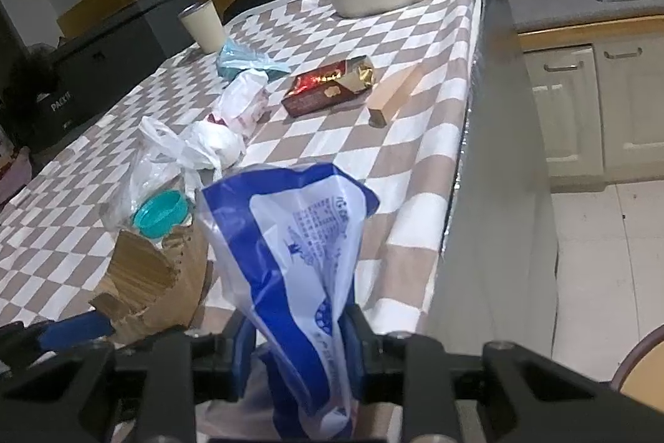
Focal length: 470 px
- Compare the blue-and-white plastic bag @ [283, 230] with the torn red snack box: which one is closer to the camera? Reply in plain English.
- Going with the blue-and-white plastic bag.
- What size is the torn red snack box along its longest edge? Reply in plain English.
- It measures roughly 9.6 centimetres.
